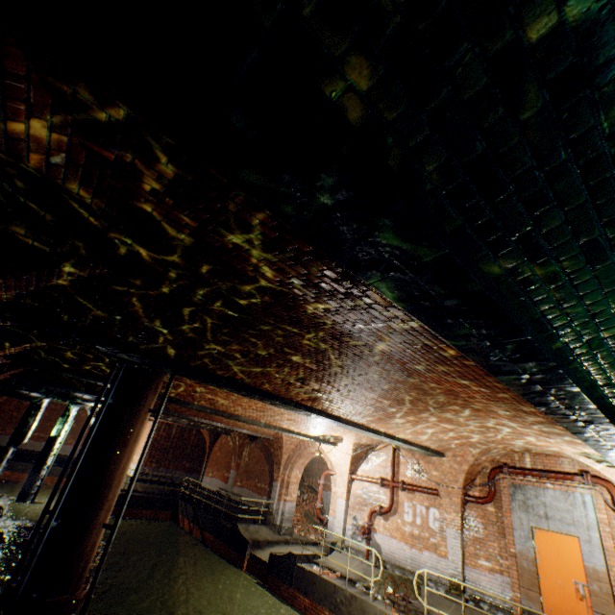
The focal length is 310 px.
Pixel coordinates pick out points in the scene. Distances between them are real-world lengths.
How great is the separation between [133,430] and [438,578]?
10.7 meters

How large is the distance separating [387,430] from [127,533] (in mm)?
18930

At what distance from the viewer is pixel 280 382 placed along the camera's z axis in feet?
20.1

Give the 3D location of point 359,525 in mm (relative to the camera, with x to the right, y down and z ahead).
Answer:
(2048, 8510, 12023)

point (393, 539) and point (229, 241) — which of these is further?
point (393, 539)

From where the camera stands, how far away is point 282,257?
244cm

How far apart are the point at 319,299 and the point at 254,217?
1276mm

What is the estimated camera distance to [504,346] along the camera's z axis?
252 centimetres

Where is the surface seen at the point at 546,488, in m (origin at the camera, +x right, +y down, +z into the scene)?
(6.97, 5.29, 8.98)

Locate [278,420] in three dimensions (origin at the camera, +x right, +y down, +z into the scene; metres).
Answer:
(-1.11, 4.26, 11.60)

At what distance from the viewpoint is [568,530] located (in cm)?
827

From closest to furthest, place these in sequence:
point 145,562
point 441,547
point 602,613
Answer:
1. point 602,613
2. point 441,547
3. point 145,562

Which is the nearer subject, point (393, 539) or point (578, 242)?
point (578, 242)

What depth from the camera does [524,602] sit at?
833 centimetres

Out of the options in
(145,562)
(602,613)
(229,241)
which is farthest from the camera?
(145,562)

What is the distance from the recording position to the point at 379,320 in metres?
3.11

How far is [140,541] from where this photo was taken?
18.5 metres

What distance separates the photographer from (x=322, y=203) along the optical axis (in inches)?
59.5

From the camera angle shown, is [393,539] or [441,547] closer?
[441,547]

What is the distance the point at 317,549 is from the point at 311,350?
1533 centimetres

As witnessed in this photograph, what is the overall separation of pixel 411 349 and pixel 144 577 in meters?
23.9

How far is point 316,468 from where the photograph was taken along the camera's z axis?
22.1 meters

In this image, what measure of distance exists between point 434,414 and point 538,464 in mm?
5189
